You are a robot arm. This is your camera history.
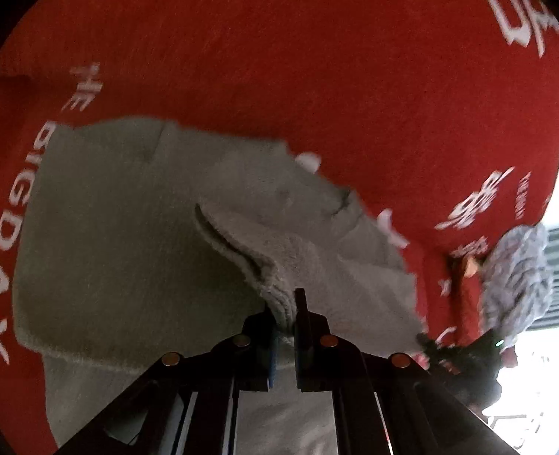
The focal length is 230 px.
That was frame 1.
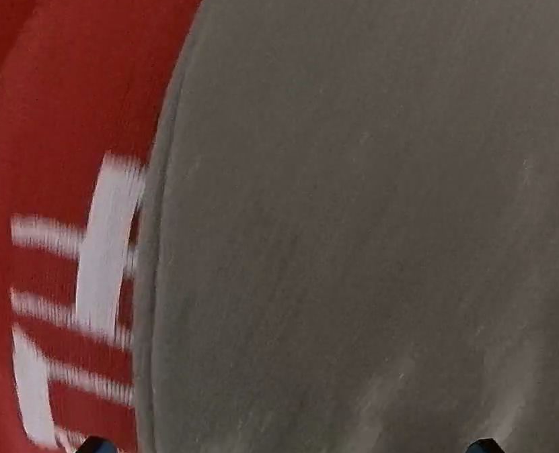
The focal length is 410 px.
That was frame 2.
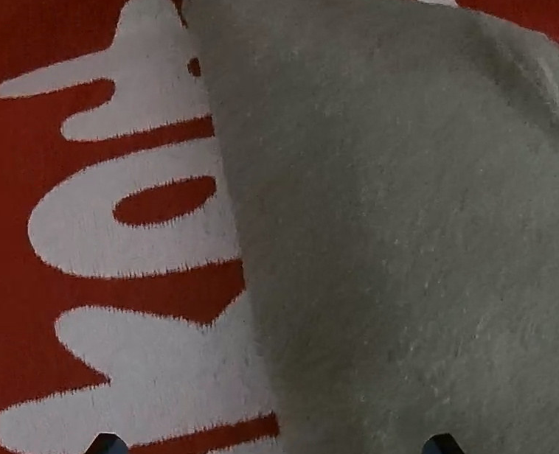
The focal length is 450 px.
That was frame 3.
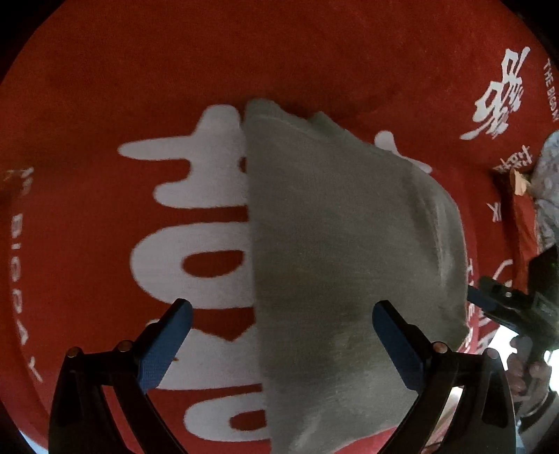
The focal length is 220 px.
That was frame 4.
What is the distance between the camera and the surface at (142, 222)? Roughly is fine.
137 mm
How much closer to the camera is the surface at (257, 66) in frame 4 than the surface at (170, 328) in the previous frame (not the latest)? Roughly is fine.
57 mm
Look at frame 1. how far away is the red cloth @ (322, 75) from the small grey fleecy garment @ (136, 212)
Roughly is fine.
157 mm
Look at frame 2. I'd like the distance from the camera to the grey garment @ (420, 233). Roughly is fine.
111 mm
